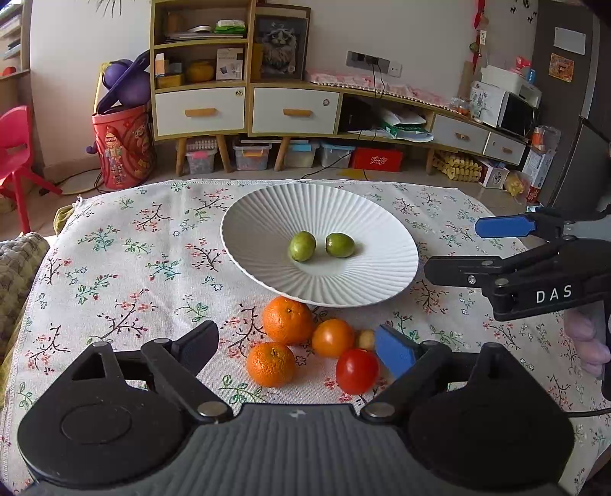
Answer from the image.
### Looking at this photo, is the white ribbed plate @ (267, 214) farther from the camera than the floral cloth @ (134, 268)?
Yes.

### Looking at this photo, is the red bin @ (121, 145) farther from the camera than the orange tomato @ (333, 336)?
Yes.

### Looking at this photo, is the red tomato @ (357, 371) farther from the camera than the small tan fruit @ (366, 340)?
No.

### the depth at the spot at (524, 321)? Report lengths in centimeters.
27.2 centimeters.

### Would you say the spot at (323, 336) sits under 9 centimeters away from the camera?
No.

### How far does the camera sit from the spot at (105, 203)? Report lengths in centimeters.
33.1 centimeters.

